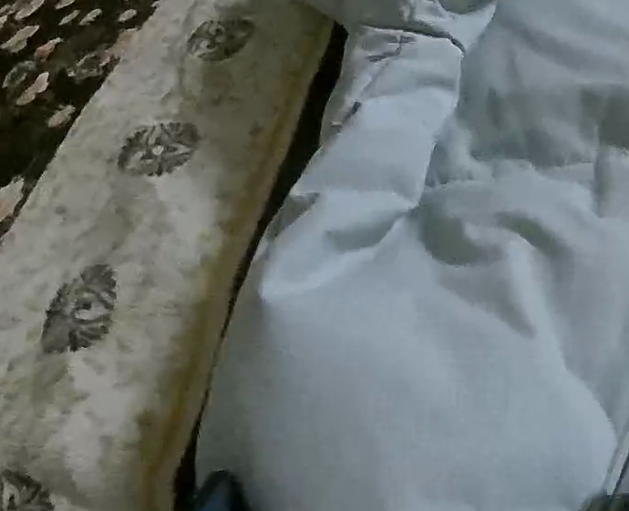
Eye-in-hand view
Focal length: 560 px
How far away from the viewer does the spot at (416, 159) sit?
16.7 cm.
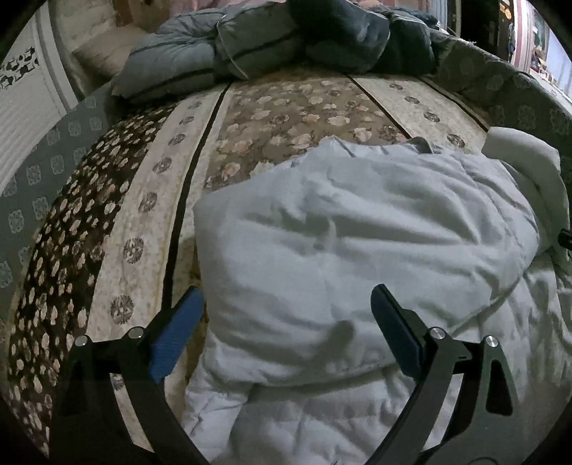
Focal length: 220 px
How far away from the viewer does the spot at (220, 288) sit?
16.2 cm.
